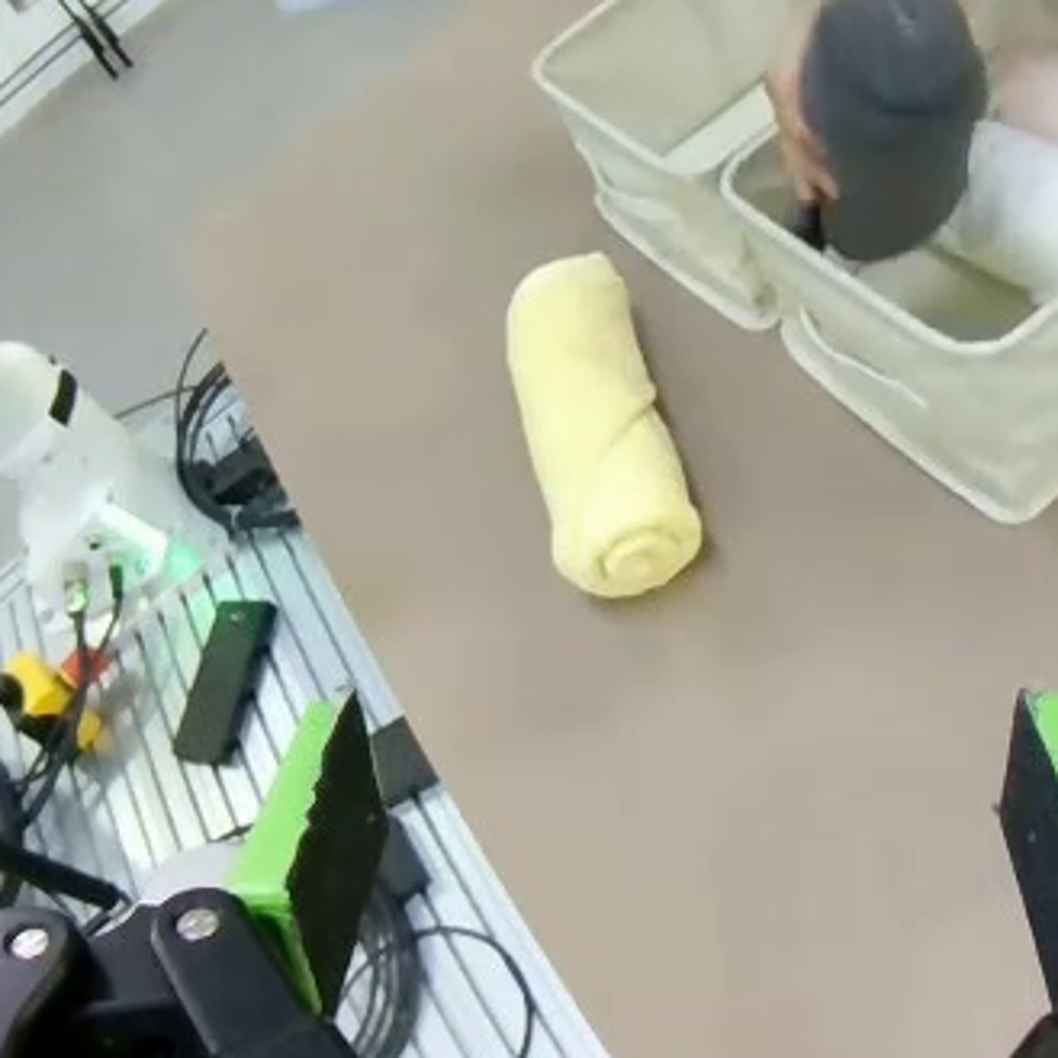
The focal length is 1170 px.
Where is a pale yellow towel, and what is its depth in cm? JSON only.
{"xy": [625, 525], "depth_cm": 62.6}
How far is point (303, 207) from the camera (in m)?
1.061
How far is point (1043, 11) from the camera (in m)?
0.707
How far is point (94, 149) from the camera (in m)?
3.370
